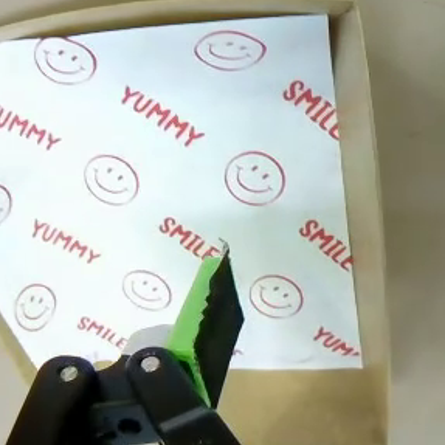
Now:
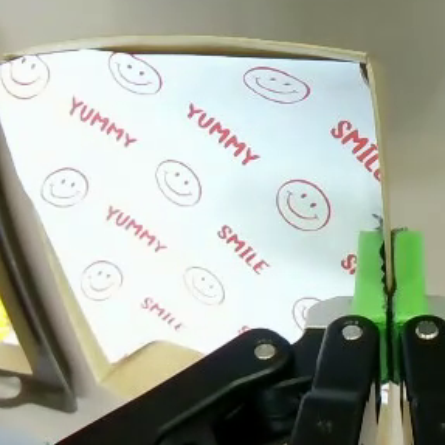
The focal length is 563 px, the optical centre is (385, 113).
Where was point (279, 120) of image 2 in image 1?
moved
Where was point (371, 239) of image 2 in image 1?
moved
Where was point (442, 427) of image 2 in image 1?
on the gripper
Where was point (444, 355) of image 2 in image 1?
on the gripper
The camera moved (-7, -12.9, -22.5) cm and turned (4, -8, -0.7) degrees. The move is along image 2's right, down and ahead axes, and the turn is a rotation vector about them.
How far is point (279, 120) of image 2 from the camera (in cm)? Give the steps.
Match in image 1: it moved, so can't triangulate
Depth: about 14.4 cm
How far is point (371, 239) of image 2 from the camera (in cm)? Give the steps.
Match in image 1: it moved, so can't triangulate
Depth: about 13.5 cm
